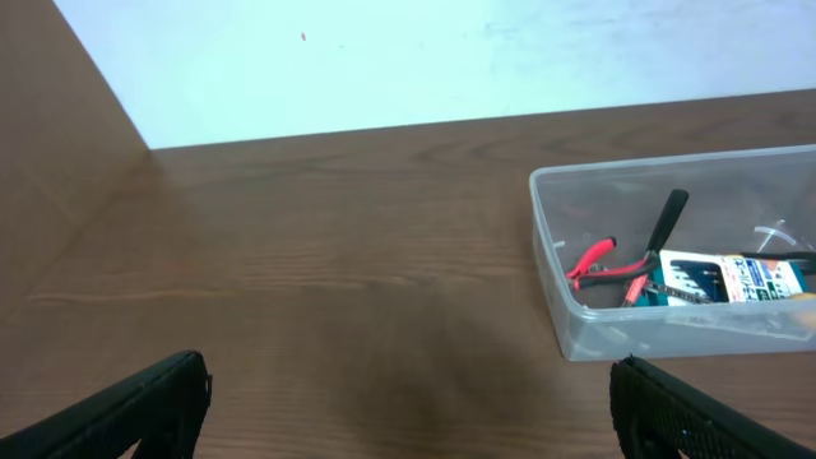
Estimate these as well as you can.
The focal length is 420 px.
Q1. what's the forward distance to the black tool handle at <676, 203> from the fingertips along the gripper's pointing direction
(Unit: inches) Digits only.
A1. 12.7

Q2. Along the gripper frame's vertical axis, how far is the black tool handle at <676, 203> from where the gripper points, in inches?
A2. down 3.5

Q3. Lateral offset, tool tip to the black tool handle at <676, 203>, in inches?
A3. right 10.8

